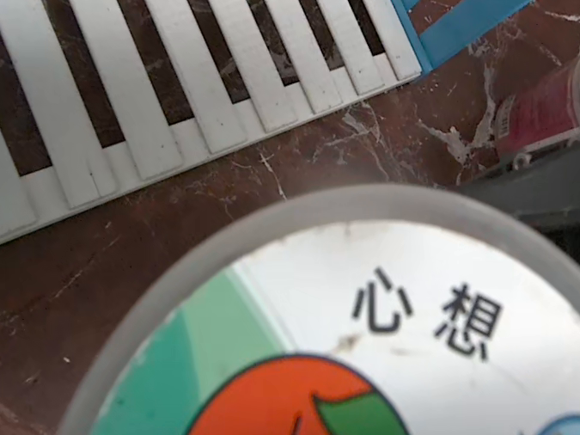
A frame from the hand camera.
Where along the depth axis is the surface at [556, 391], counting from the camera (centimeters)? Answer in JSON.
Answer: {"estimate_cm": 7.4}
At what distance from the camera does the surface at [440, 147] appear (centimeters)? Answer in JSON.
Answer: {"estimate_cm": 35.9}
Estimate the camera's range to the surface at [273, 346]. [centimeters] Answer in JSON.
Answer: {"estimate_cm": 7.6}
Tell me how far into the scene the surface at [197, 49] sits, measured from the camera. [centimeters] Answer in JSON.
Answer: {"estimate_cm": 28.4}
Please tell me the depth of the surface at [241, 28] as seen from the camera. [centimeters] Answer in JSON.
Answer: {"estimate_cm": 29.5}
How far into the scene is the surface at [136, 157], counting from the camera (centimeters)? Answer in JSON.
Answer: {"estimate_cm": 26.5}
